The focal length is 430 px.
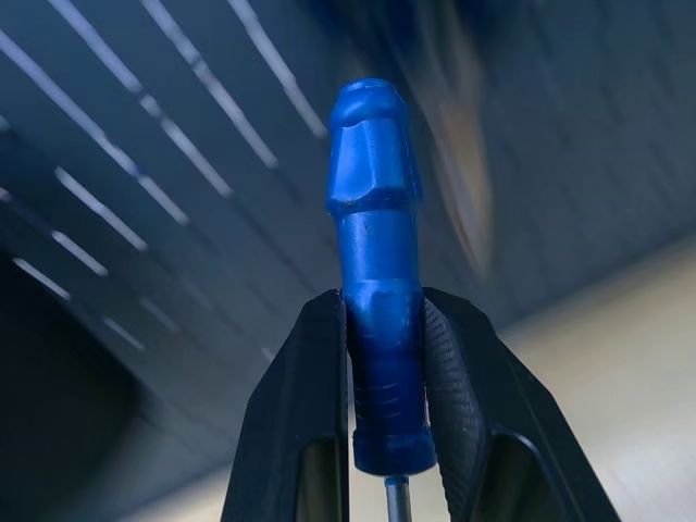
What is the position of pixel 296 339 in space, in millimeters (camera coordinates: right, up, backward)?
(-9, -14, -75)

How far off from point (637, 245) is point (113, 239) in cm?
27.2

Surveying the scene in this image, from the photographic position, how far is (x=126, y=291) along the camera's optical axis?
0.669ft

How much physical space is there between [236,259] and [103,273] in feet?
0.198

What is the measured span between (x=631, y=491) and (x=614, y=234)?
133mm

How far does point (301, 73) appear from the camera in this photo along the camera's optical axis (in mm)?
154

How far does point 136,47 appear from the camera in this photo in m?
0.143

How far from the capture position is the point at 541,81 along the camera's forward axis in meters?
0.170

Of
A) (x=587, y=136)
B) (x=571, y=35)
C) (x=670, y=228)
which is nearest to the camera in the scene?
(x=571, y=35)

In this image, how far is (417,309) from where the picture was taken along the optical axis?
0.094 metres

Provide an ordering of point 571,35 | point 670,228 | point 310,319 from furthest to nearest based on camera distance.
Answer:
point 670,228 → point 571,35 → point 310,319

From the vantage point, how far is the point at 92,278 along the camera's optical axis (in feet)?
0.644

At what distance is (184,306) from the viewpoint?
0.707ft

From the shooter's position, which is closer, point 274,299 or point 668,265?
point 274,299

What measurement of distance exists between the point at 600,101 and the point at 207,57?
0.160 metres

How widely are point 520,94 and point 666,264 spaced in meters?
0.162

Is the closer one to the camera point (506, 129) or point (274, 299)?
point (506, 129)

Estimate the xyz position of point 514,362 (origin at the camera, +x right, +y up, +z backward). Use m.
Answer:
(0.027, -0.017, -0.070)

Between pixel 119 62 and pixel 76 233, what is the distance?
0.077 meters

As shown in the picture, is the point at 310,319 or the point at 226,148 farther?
the point at 226,148

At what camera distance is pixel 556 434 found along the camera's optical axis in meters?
0.061

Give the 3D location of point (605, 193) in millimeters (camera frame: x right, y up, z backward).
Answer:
(129, 35, -213)

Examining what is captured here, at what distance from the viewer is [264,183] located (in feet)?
0.590
